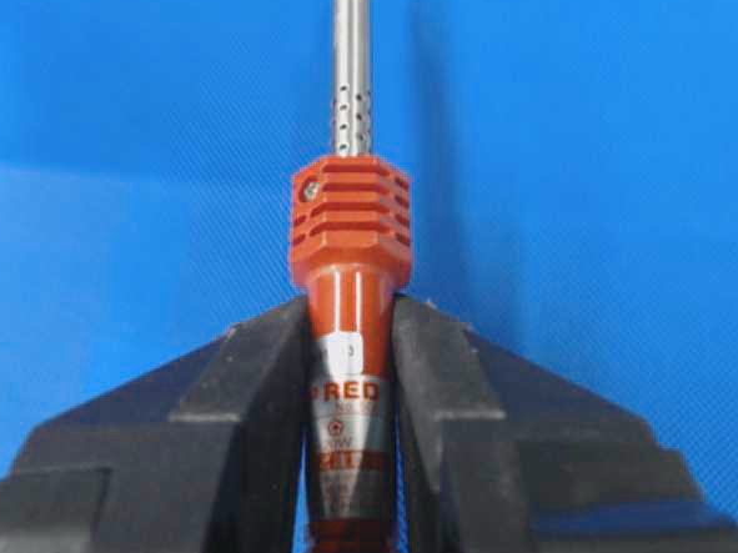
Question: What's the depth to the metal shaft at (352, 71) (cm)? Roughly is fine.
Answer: 16

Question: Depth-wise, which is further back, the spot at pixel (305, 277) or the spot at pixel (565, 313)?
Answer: spot at pixel (565, 313)

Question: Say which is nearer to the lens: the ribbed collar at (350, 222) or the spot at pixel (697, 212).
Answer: ribbed collar at (350, 222)

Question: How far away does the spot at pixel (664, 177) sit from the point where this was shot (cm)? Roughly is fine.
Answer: 19

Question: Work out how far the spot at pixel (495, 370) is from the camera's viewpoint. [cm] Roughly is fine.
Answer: 10

